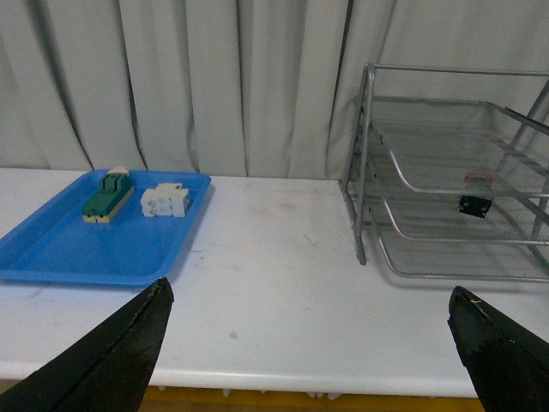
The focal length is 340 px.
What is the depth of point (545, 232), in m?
0.525
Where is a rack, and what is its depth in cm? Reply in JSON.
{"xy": [365, 172], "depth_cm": 51.9}
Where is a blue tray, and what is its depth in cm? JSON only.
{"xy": [51, 250], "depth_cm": 52.6}
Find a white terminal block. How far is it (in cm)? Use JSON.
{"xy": [165, 200], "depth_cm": 60.2}
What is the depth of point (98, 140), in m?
0.712
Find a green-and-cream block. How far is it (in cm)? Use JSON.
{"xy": [107, 196], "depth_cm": 61.4}
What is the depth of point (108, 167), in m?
0.750
